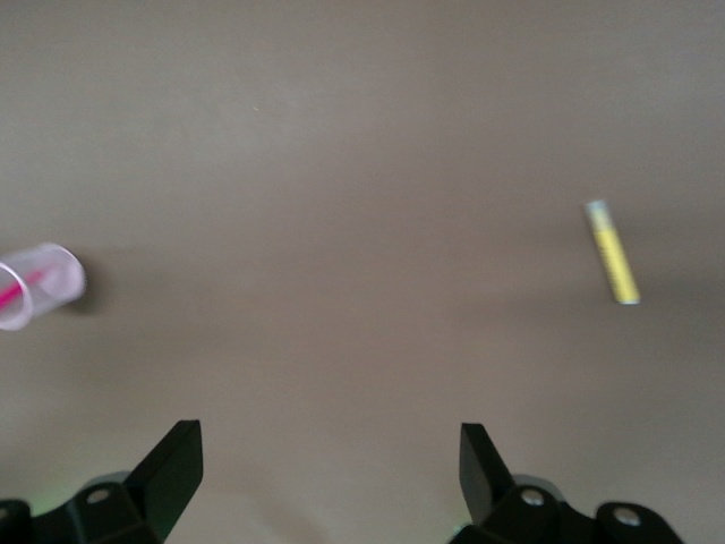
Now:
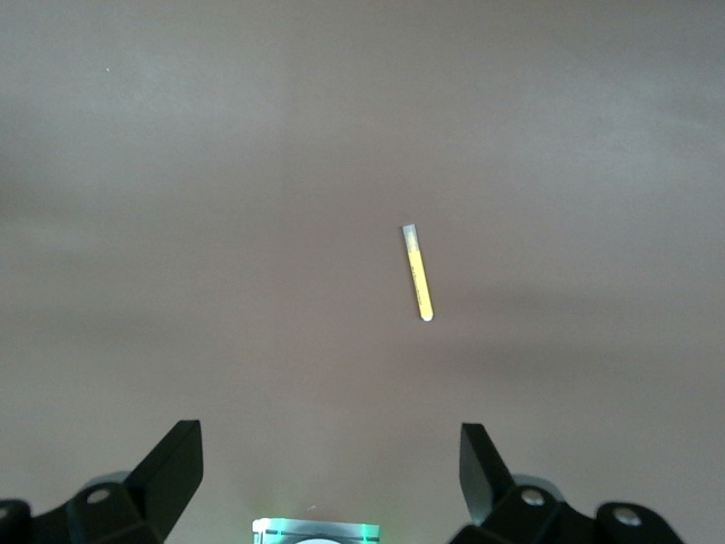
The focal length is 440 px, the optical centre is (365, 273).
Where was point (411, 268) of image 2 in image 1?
[601, 248]
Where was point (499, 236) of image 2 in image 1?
[712, 193]
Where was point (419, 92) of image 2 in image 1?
[590, 47]
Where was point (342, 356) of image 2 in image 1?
[535, 356]
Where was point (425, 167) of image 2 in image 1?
[607, 132]
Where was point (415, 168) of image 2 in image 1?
[595, 136]
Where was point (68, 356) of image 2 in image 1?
[261, 389]
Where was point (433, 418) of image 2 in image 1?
[650, 412]
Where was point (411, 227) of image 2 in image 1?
[599, 203]
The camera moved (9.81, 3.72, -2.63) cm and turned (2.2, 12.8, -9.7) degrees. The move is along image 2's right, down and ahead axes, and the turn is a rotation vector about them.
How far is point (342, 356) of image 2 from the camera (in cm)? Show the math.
Same point in image 1: (535, 356)
Lens distortion: small
Corrected for the turn = (535, 356) rotated by (-2.2, -12.8, 9.7) degrees = (414, 387)
Shift in x = 414 - 342 = 72 px
Pixels from centre = 414 - 365 = 49 px
Depth = (focal length * move right - pixels from centre * move ahead) / shift = (440 * 9.81 - 49 * (-2.63)) / 72 = (4316.4 - (-128.87)) / 72 = 4445.27 / 72 = 61.7 cm
